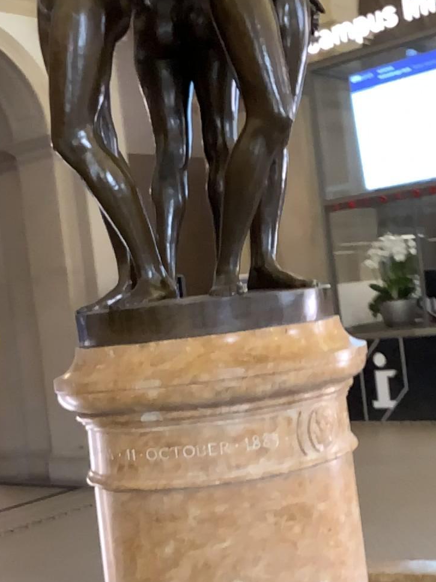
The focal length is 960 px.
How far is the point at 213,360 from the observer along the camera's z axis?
144cm

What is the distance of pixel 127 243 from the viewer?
1.62 m

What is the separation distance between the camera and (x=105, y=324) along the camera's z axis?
156 centimetres

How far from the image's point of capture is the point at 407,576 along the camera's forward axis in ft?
7.96

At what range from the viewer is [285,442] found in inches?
58.7

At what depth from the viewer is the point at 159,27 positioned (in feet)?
5.88

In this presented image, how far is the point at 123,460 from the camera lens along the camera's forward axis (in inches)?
59.8

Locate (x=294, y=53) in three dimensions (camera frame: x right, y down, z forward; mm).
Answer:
(124, -383, 1563)

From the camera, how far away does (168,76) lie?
181 centimetres

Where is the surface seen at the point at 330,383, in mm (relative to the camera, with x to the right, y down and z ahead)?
(179, 147, 1524)

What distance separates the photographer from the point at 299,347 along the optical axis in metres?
1.47

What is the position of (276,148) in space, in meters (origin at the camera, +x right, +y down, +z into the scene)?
(0.09, -0.23, 1.56)
